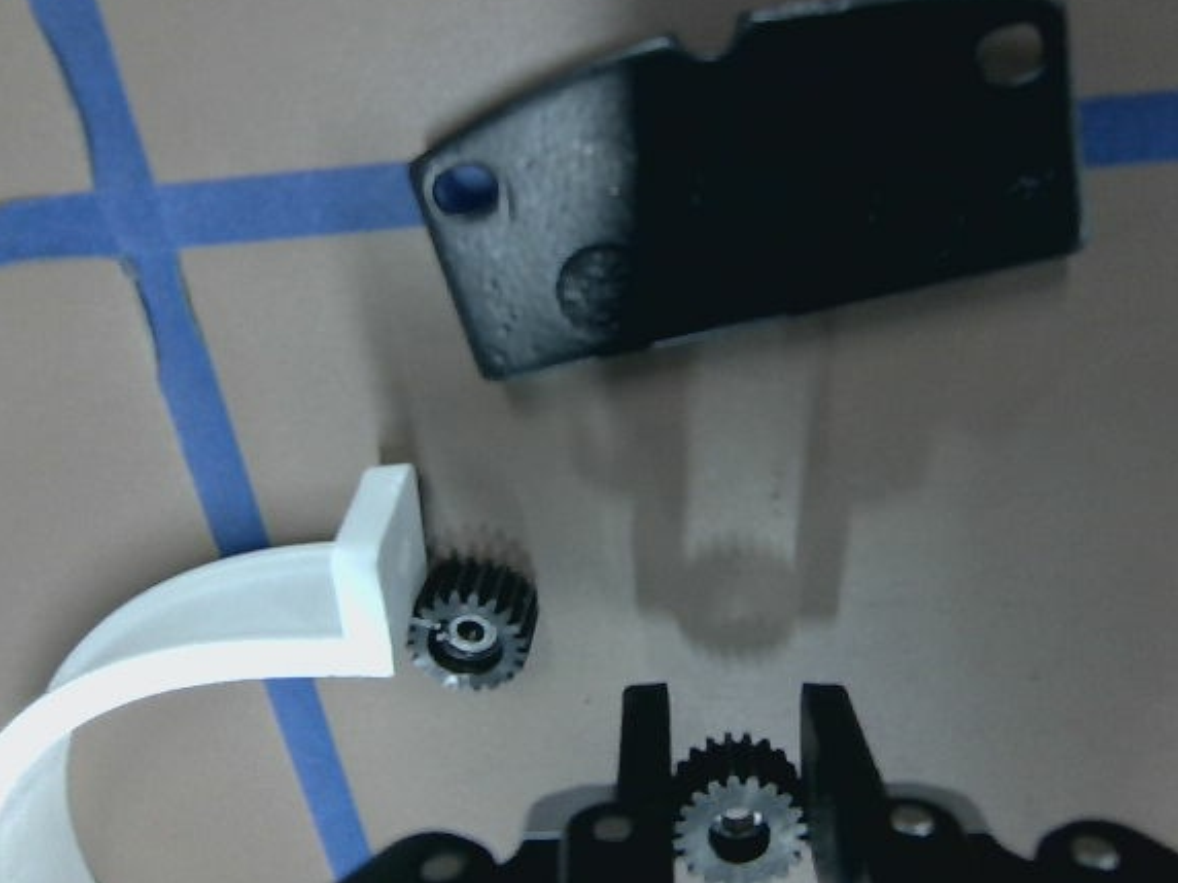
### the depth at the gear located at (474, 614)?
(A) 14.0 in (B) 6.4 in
(B)

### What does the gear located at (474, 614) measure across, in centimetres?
2.0 cm

